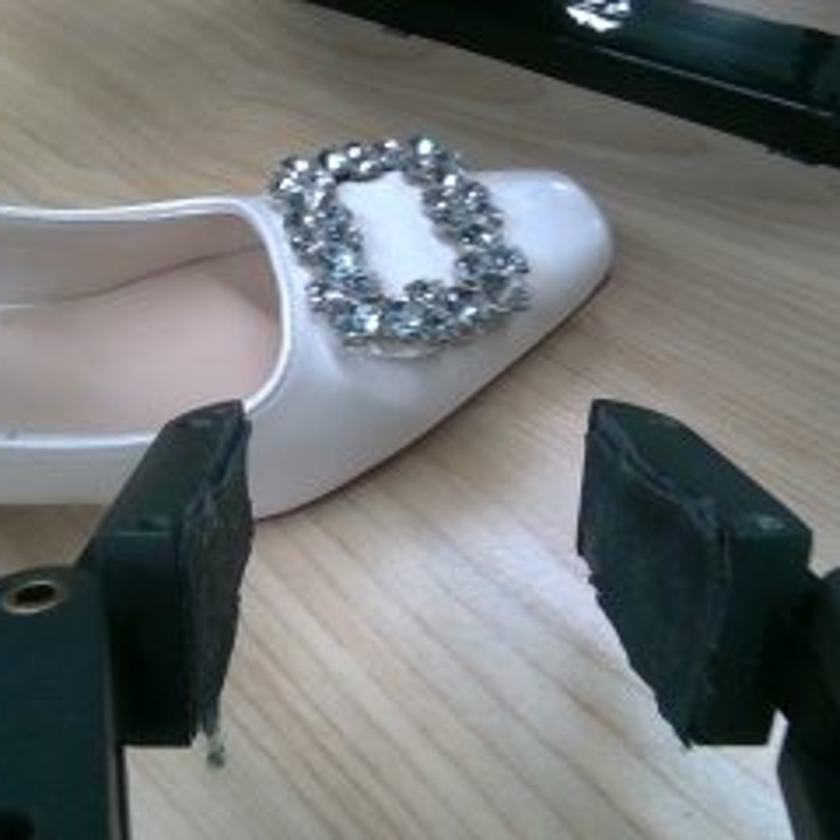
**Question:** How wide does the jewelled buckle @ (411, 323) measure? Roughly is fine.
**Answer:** 4 cm.

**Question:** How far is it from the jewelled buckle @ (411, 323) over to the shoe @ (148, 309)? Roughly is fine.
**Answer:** 9 cm.

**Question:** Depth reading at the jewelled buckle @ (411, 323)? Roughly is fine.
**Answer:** 14 cm.

